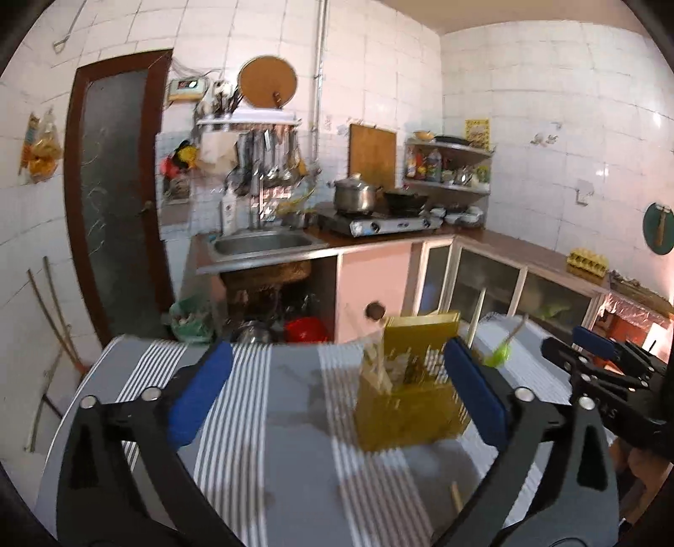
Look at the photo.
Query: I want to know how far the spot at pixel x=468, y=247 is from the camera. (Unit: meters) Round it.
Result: The spot at pixel x=468, y=247 sits about 1.54 meters away.
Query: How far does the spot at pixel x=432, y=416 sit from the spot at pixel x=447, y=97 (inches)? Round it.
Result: About 104 inches apart.
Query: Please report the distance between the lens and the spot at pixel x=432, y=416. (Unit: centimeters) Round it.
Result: I'd say 26 centimeters.
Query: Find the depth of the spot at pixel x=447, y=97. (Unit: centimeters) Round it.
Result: Maybe 193 centimeters.
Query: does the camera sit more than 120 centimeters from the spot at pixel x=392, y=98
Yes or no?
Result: yes
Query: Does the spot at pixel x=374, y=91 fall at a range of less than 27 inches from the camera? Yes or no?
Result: no
